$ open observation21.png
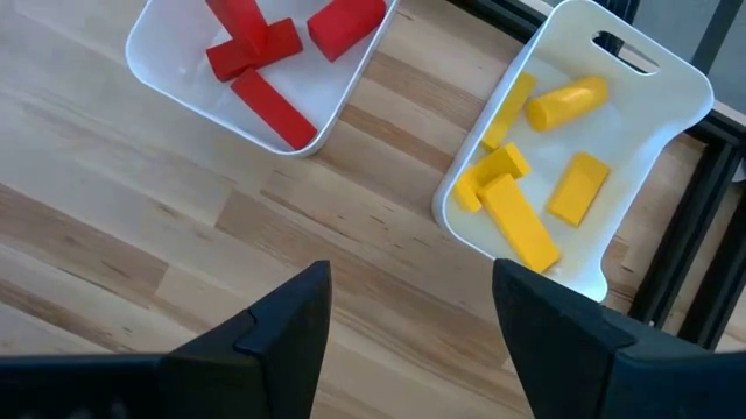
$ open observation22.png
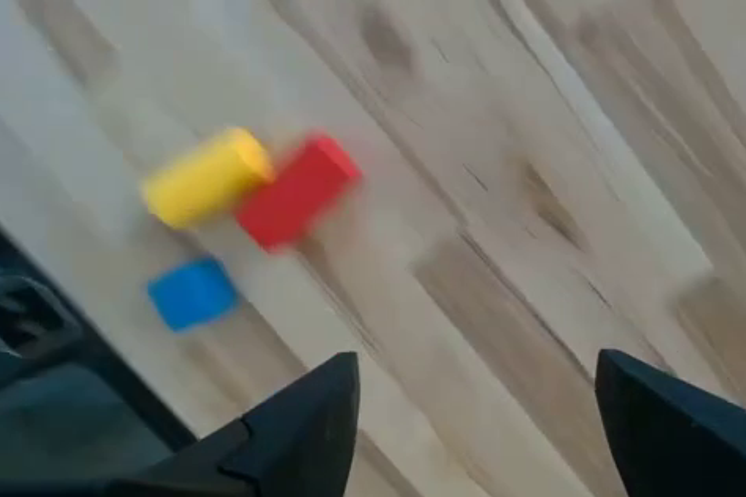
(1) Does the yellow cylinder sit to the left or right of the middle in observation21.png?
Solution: right
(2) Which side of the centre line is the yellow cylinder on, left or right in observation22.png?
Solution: left
